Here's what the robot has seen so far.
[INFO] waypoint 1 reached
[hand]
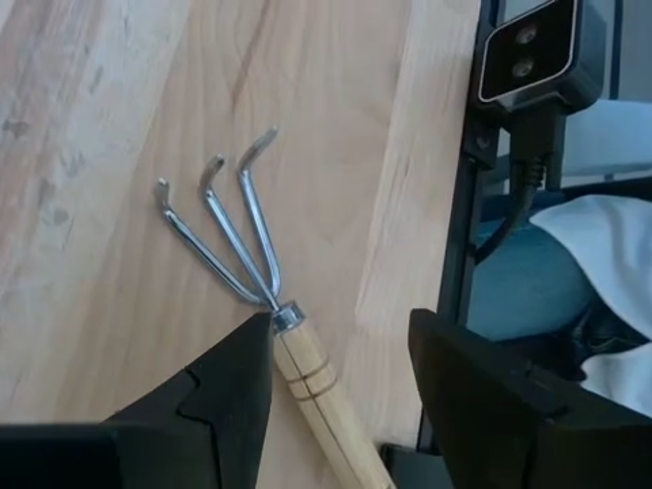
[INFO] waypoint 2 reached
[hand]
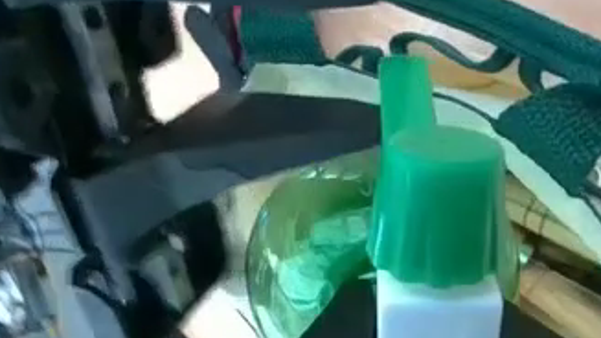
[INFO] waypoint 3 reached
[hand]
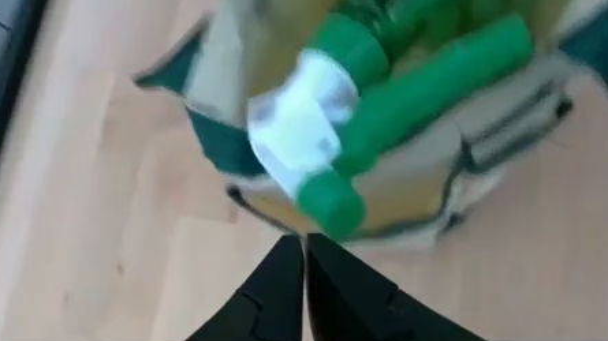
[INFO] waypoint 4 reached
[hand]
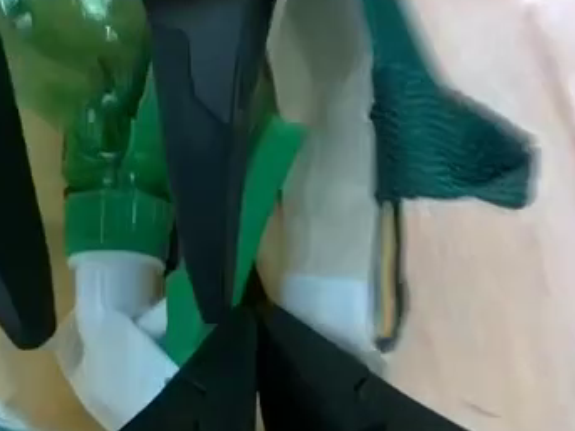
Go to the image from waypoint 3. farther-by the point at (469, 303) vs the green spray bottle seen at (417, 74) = 4.5 inches
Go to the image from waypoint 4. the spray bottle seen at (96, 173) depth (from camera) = 5.5 inches
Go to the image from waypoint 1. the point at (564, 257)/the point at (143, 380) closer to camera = the point at (143, 380)
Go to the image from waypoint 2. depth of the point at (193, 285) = 7.8 inches
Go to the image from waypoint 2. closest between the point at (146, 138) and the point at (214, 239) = the point at (146, 138)
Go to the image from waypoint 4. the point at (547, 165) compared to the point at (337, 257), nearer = the point at (337, 257)
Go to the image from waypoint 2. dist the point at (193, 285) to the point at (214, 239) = 0.7 inches
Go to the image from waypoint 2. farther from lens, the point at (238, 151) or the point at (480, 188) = the point at (238, 151)
